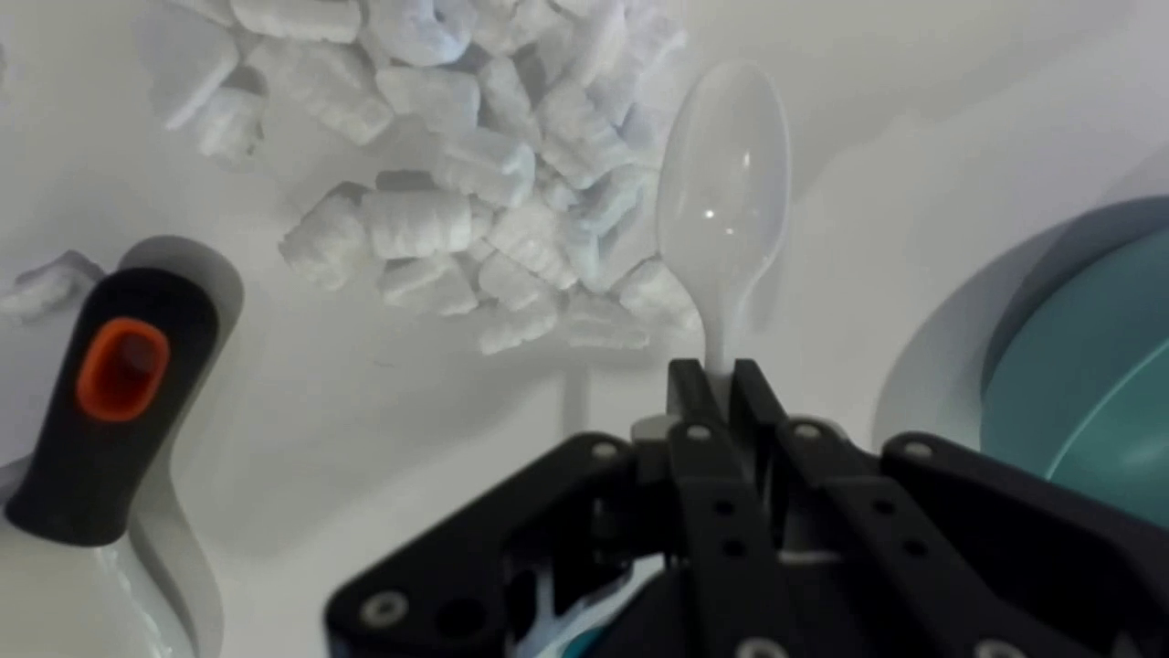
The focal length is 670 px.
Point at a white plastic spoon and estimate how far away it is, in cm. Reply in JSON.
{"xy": [725, 173], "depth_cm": 16.8}
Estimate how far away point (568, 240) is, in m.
0.217
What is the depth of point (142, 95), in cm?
18.6
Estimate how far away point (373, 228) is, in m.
0.206
